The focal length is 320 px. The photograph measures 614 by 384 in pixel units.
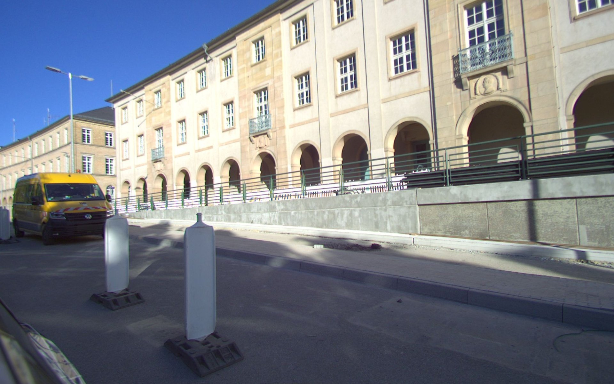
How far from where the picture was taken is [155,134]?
1253 inches

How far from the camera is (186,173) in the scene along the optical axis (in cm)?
3155

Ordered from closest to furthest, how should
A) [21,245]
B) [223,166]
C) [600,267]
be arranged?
[600,267]
[21,245]
[223,166]

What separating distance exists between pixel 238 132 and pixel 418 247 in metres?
17.9

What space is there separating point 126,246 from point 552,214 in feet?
39.5

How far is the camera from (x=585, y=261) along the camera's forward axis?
7290 millimetres

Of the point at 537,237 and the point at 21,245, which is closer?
the point at 537,237

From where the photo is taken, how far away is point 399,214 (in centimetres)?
1087

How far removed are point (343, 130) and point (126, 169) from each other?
27.6m

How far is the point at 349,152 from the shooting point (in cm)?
2141

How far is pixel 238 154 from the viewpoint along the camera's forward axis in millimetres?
24197

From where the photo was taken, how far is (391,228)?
11067 mm

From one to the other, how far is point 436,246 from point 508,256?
6.04 feet

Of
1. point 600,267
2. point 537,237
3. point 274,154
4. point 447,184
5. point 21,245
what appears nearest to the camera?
point 600,267

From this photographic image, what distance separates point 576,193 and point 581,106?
8.59 m

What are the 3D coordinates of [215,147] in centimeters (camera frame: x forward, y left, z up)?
(2590, 704, 346)

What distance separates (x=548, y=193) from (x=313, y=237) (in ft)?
24.3

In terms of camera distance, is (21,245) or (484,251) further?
(21,245)

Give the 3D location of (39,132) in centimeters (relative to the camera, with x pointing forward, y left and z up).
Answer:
(4945, 4070, 873)

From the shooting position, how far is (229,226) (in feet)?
52.6

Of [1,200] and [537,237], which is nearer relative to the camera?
[537,237]

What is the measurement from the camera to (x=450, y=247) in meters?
9.21

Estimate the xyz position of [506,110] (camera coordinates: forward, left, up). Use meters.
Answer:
(15.61, -9.98, 3.80)
